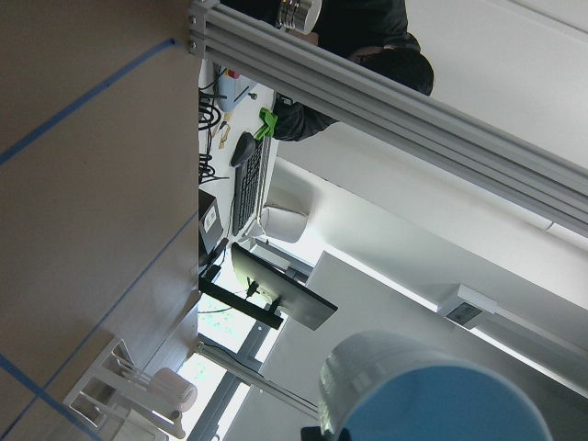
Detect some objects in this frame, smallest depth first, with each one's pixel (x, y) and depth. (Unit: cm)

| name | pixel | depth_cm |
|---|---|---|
| aluminium profile beam | [531, 177] | 44.5 |
| black box | [210, 230] | 110.8 |
| black computer mouse | [245, 145] | 118.4 |
| computer monitor | [305, 307] | 119.4 |
| green clamp | [269, 119] | 129.3 |
| black keyboard | [247, 175] | 135.7 |
| aluminium profile beam | [251, 377] | 142.1 |

